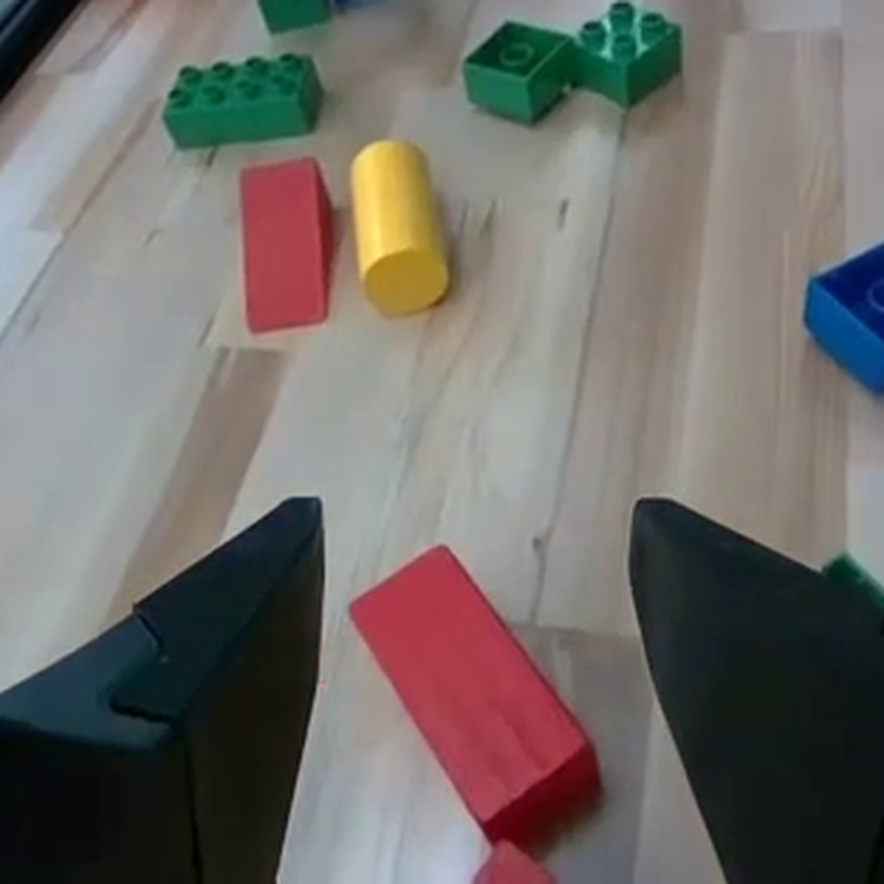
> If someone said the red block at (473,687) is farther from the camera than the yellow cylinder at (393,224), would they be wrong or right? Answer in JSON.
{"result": "wrong"}
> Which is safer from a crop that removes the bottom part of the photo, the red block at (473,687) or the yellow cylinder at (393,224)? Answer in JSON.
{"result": "the yellow cylinder"}
